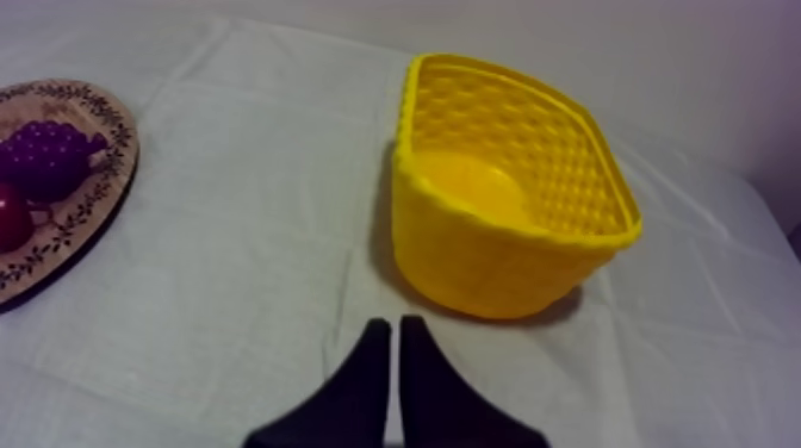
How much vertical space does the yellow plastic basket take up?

Approx. 107 mm.

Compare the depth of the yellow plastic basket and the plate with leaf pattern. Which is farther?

The yellow plastic basket.

